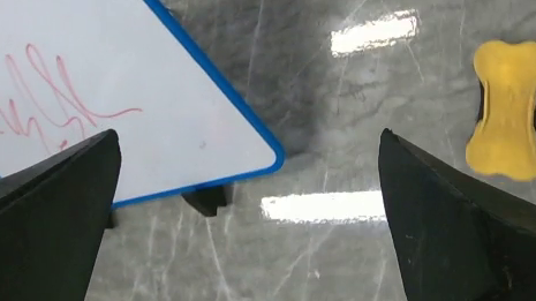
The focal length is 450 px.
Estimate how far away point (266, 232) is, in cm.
35.1
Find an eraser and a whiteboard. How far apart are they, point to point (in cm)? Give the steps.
Eraser: at (508, 110), depth ≈ 23.9 cm
Whiteboard: at (69, 57), depth ≈ 28.8 cm
Offset in the image plane ≈ 25.6 cm
Depth offset = 28.8 − 23.9 = 4.9 cm
Straight-line distance = √(offset in the image plane² + depth offset²) = √(25.6² + 4.9²) = 26.1 cm
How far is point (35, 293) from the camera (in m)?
0.097
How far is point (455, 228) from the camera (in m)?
0.090
